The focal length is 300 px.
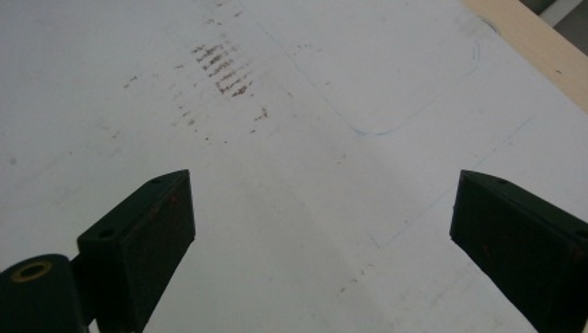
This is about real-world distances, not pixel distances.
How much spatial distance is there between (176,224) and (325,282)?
18.1cm

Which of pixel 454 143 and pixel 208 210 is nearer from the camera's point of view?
pixel 208 210

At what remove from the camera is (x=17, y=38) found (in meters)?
0.303

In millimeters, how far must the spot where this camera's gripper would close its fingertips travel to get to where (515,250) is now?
61

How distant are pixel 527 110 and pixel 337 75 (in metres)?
0.193

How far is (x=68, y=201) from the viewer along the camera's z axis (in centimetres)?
25.2

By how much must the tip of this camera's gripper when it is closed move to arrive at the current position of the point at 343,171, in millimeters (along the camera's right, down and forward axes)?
(36, -5, 158)

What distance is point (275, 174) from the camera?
266 mm

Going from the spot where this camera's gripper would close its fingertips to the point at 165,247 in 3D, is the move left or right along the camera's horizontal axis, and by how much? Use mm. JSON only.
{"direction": "left", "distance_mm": 43}

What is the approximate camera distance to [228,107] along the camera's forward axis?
28.6 centimetres

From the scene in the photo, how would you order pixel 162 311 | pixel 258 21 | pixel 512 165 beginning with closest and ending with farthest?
pixel 162 311
pixel 512 165
pixel 258 21

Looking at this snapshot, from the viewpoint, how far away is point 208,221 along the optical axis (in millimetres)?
251

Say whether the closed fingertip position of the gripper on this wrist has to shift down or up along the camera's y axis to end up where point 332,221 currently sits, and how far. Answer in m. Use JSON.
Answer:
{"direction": "down", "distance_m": 0.037}

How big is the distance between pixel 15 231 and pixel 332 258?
259mm

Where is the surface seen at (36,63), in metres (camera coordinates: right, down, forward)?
(-0.252, -0.103, 0.295)

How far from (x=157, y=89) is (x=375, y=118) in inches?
8.33

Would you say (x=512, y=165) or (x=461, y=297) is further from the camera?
(x=512, y=165)

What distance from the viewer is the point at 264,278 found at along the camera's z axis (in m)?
0.238

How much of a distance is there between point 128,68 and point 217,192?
0.158m

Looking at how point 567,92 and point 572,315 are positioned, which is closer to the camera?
point 572,315

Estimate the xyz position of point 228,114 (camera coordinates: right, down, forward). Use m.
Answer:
(-0.061, -0.050, 0.283)

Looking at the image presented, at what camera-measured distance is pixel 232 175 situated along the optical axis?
0.265 metres

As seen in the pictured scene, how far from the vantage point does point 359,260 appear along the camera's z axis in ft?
0.806

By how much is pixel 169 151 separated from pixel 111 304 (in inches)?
8.73

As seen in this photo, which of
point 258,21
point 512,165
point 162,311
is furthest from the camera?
point 258,21

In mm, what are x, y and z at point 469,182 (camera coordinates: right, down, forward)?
(53, 5, 90)

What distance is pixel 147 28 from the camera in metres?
0.313
